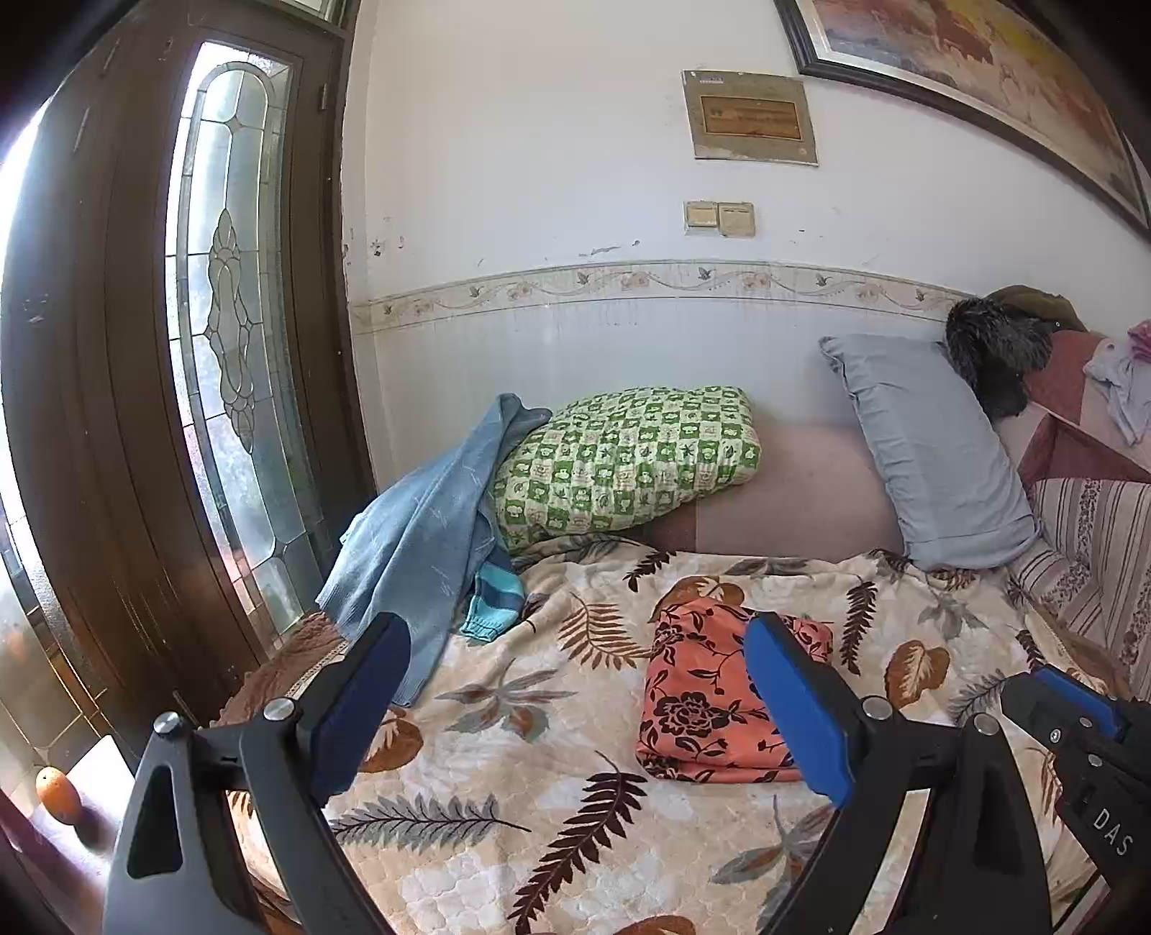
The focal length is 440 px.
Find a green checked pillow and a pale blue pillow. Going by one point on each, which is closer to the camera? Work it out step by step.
Green checked pillow: pixel (613, 459), depth ≈ 79.3 cm
Pale blue pillow: pixel (913, 426), depth ≈ 67.4 cm
Comparison: 67.4 < 79.3
Closer: pale blue pillow
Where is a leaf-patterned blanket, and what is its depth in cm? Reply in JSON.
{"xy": [501, 803], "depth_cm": 36.1}
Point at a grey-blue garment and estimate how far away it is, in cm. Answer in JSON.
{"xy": [414, 553], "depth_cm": 69.3}
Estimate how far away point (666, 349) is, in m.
1.033
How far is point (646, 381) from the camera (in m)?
1.075
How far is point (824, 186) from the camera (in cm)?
77.0
